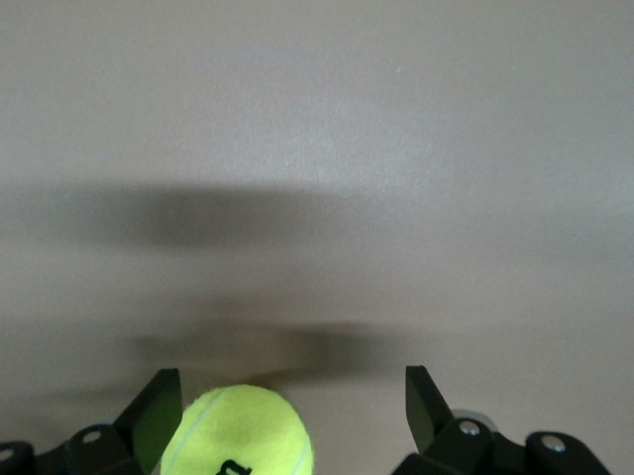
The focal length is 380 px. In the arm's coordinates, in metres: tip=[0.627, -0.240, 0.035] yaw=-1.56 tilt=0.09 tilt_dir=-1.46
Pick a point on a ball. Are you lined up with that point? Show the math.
Ball: at (238, 439)
Where the gripper would land: (291, 345)
Error right in the image ≈ -0.023 m
Error up in the image ≈ -0.018 m
Image right, in the arm's axes = (cos(yaw), sin(yaw)) = (cos(-1.56), sin(-1.56)) = (0.011, -1.000)
Image up, in the arm's axes = (-sin(yaw), cos(yaw)) = (1.000, 0.011)
Move = error right · image right + error up · image up = -0.023 · (0.011, -1.000) + (-0.018) · (1.000, 0.011) = (-0.018, 0.023) m
Goal = tip + move = (0.627, -0.240) + (-0.018, 0.023) = (0.609, -0.217) m
Length of the move = √((-0.018)² + 0.023²) = 0.029 m
Lined up (within 0.02 m)? 0.029 ≥ 0.02, so no
